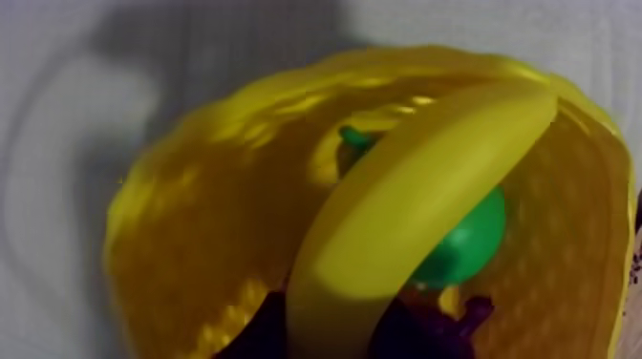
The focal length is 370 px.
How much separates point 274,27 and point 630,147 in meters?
0.275

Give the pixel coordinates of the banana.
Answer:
[411,210]

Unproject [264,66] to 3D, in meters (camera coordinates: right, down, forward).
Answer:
(-0.033, -0.068, 0.208)

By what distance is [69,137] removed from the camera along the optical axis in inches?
8.69

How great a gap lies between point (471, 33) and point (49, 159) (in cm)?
31.0

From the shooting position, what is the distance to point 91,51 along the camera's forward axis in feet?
0.683

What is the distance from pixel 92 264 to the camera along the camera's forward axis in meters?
0.239

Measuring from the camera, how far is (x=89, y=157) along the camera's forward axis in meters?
0.223

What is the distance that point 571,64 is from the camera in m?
0.202

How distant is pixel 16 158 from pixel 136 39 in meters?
0.149

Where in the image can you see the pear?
(473, 243)

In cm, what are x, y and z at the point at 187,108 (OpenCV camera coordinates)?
(-8.2, -4.6, 21.4)

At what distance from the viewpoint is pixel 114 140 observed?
0.220m

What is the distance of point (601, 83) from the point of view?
203mm

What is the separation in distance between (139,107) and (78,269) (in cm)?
14.1

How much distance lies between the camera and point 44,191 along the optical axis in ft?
0.754
